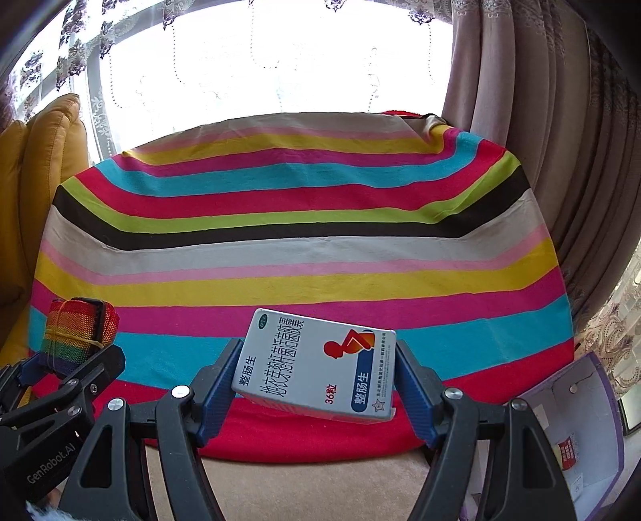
Input: Depth estimate for the spot at pixel (206, 273), please. Use centimetres.
Output: 30.7 centimeters
Input: Distance of the spot at pixel (257, 418) relative to the spot at pixel (252, 288) in centimetres?
Output: 15.3 centimeters
Input: the depth at the spot at pixel (358, 482) in centimetres?
Output: 13.1 centimeters
Input: What's the distance from my viewpoint to the spot at pixel (396, 124) in centimetres?
Output: 49.8 centimeters
Input: I want to know how far the spot at pixel (252, 288) is from the camera. Use centimetres.
Output: 28.5 centimeters
Input: Is the spot at pixel (257, 418) nearer to the point the photo was taken from than the spot at pixel (371, 336)?
Output: No
